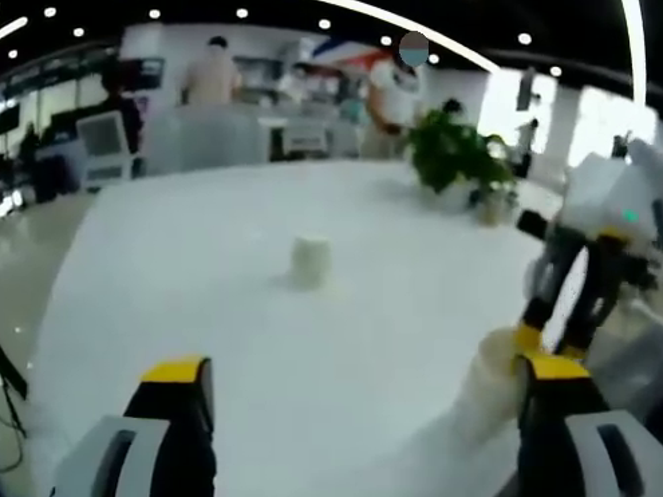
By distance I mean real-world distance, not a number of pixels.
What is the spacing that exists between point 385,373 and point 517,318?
0.886ft

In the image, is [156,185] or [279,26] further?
[279,26]

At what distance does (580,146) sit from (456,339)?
5.226 m

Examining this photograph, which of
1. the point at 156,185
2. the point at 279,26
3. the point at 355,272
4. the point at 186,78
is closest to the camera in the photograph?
the point at 355,272

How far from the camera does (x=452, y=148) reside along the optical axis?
69.8 cm

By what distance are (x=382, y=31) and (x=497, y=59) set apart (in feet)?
7.924

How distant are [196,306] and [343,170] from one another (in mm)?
906

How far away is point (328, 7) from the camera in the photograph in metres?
3.881

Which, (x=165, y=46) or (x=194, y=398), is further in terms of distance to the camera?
(x=165, y=46)

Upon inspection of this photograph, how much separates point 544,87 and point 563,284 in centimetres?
571.4

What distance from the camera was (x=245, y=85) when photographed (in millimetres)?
4151

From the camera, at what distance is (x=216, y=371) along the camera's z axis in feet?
0.951

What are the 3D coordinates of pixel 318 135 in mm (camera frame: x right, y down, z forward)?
(-158, -1205, 2903)

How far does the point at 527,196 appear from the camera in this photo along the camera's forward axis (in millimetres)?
1217

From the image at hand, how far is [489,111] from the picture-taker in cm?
439.7

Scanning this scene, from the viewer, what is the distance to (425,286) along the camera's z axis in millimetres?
476

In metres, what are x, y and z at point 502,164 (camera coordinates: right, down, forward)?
(0.495, -0.244, 0.694)

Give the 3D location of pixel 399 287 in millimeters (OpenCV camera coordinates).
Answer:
(114, 66, 468)

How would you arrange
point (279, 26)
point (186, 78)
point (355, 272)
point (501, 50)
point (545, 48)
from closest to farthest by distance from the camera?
1. point (355, 272)
2. point (186, 78)
3. point (545, 48)
4. point (501, 50)
5. point (279, 26)

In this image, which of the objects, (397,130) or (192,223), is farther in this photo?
(397,130)

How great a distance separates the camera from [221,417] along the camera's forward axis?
24.0 cm

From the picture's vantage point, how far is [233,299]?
40.5cm

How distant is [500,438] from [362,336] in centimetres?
22.2
